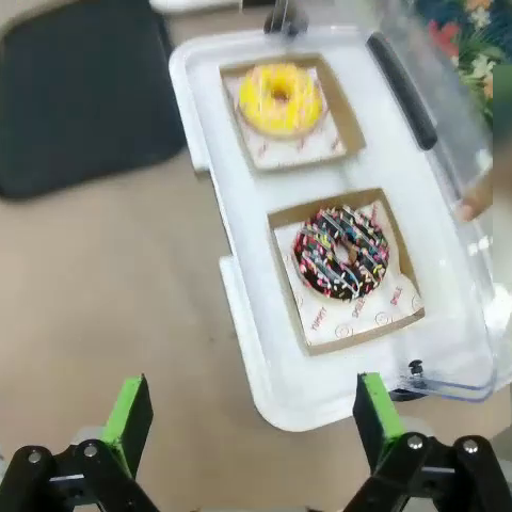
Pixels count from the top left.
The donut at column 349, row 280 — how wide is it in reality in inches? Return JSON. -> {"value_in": 3.6}
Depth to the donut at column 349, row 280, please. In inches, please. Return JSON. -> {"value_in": 13.5}
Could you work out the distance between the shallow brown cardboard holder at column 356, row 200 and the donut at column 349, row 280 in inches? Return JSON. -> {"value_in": 3.5}
